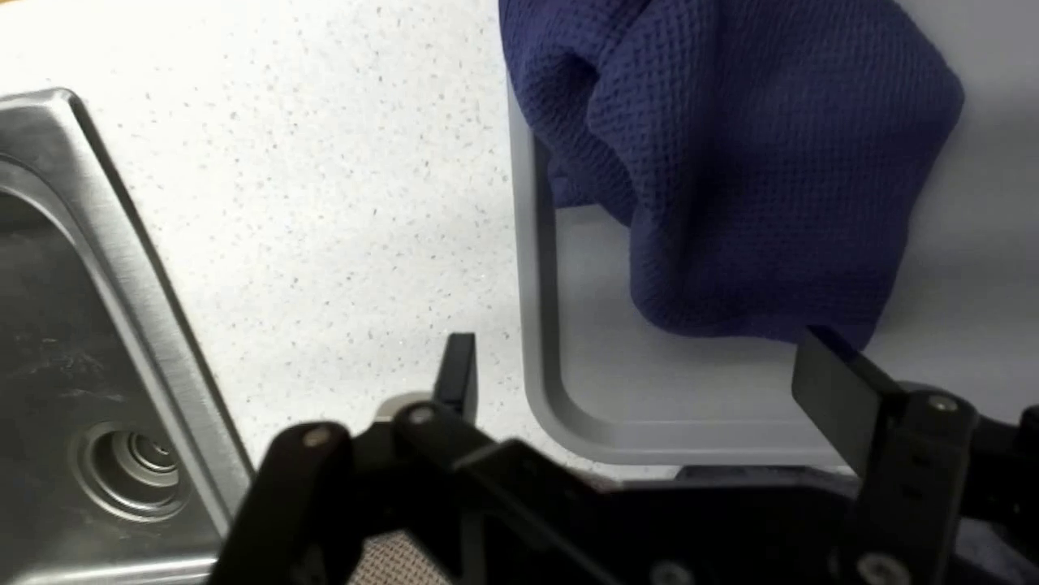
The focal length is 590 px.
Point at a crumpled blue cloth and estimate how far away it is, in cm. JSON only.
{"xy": [772, 171], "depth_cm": 27.0}
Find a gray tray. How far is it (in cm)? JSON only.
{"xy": [648, 398], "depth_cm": 35.2}
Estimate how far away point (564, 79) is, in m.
0.241
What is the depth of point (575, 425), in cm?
35.3
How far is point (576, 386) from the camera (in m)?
0.351
